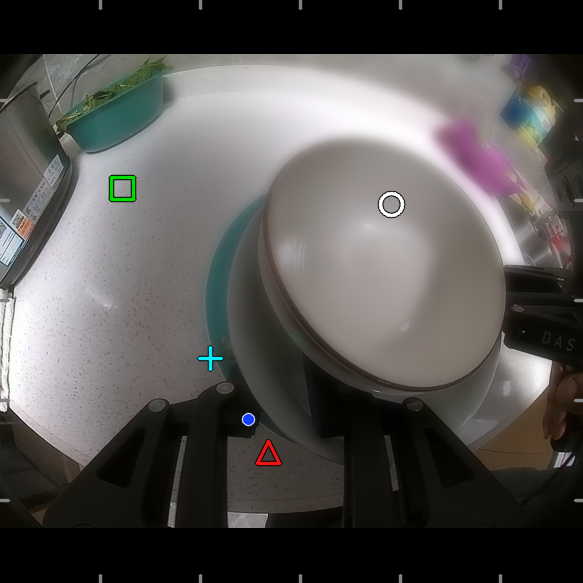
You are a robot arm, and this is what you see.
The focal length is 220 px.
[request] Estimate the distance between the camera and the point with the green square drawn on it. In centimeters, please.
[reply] 22.3 cm
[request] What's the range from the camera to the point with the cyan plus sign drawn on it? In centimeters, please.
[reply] 17.0 cm
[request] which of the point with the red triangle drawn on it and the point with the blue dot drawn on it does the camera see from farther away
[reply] The point with the red triangle drawn on it
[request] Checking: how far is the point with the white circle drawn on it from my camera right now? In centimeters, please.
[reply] 10.2 cm
